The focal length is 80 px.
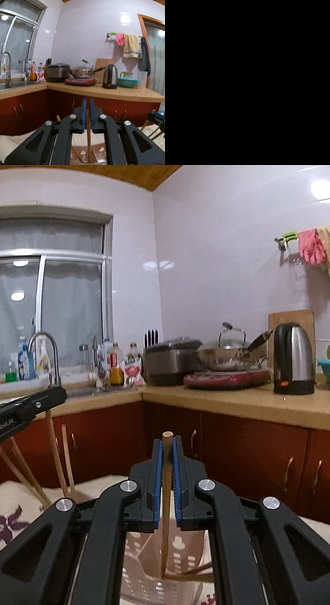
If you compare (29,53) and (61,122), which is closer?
(61,122)

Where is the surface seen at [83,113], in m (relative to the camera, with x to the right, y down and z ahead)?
(0.000, 0.035, 0.084)

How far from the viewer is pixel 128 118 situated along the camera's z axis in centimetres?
49.9

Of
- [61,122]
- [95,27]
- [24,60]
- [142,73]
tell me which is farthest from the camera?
[95,27]

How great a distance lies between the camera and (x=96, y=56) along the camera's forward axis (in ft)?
3.639

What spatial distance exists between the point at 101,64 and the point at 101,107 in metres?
0.678

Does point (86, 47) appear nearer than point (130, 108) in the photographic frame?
No

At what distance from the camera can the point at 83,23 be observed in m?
1.134

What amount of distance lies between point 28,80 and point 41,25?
3.355ft

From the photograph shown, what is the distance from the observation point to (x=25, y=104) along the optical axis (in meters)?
0.518

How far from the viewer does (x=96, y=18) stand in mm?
1027

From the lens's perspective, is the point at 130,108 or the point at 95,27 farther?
the point at 95,27

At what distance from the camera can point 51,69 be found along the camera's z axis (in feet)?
2.874

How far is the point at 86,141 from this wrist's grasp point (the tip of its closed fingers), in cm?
33.2

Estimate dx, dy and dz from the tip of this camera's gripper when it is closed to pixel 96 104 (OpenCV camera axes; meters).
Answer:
(0.100, 0.135, 0.450)

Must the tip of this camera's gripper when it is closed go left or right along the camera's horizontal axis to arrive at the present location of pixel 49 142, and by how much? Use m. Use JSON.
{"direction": "left", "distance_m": 0.039}

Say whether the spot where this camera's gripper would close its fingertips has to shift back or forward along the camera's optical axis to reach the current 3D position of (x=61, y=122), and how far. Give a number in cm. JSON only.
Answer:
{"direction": "back", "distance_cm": 6.2}

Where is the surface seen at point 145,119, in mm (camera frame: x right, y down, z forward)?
(522, 315, 438)

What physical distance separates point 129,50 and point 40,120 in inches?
52.59

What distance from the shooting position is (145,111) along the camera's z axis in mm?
439

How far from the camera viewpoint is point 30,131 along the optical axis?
20.08 inches

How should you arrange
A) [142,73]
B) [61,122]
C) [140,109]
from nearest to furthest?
[61,122] → [140,109] → [142,73]

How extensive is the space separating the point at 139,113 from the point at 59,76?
0.890m

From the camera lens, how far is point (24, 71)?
0.904 m

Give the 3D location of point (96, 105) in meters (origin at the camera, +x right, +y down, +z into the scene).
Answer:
(0.108, 0.175, 0.582)

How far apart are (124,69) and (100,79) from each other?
37.7 centimetres

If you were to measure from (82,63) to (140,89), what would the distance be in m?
0.904
